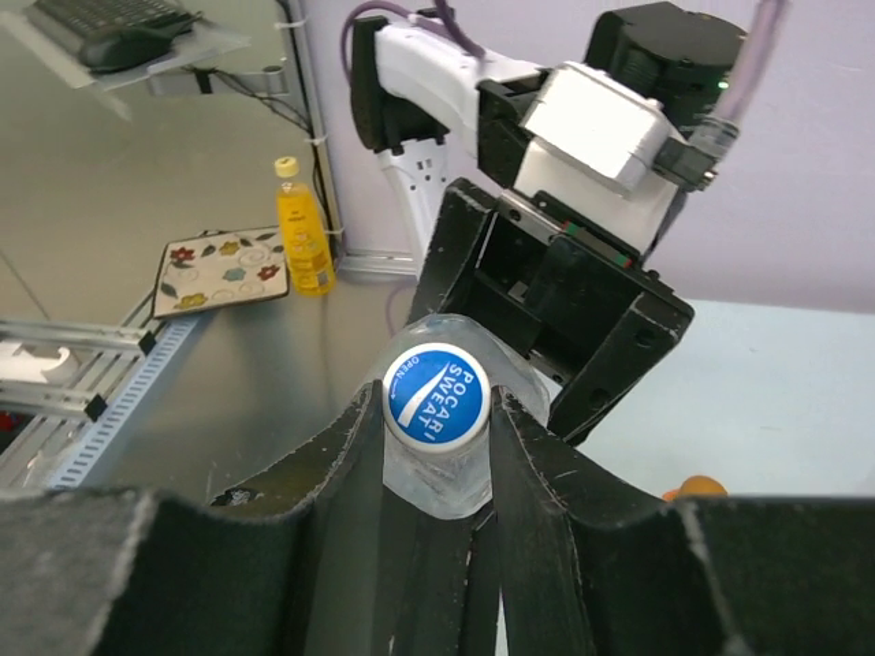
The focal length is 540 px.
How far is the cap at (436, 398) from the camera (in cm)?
13.3
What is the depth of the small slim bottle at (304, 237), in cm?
84.0
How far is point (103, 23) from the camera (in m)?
0.65
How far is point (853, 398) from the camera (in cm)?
68.9
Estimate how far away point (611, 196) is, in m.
0.20
